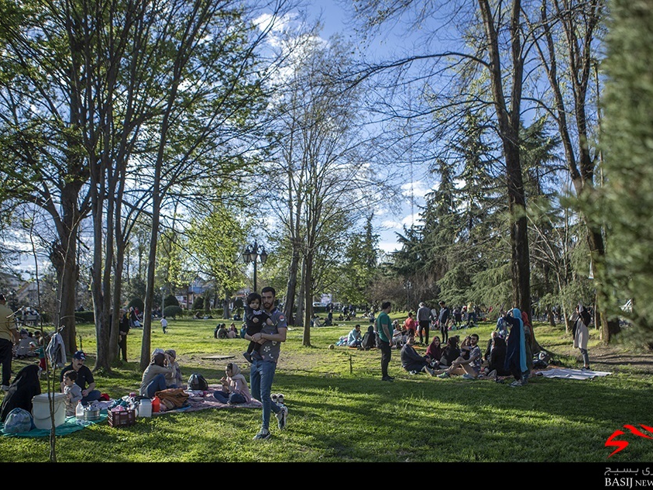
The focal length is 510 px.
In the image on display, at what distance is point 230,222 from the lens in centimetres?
1502

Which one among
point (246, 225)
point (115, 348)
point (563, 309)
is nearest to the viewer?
point (115, 348)

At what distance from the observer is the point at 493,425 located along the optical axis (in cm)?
686

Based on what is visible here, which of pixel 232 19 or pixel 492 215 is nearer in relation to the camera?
pixel 232 19

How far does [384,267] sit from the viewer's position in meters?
49.6

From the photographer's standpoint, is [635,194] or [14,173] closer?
[635,194]

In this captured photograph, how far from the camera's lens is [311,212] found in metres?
20.3

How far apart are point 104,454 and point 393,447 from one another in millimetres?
3318

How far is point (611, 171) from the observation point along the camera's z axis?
2.23 meters

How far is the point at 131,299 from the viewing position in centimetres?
4777

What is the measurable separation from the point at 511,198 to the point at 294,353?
935 centimetres

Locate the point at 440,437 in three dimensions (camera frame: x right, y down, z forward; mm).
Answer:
(1417, 2393, 6259)

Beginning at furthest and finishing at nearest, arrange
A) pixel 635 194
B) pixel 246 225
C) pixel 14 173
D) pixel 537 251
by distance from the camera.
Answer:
pixel 537 251, pixel 246 225, pixel 14 173, pixel 635 194

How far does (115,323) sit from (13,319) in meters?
4.81

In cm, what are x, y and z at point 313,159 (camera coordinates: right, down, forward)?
(-51, -338, 1997)

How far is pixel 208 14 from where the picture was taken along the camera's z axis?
11546 mm

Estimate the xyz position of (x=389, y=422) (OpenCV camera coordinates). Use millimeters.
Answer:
(891, 2507, 7144)

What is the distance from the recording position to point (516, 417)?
7291 millimetres

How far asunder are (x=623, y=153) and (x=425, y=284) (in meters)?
41.8

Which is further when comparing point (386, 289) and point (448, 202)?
point (386, 289)

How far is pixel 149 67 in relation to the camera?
12682 mm

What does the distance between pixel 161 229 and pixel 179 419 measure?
8841mm

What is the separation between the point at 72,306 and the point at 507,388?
490 inches
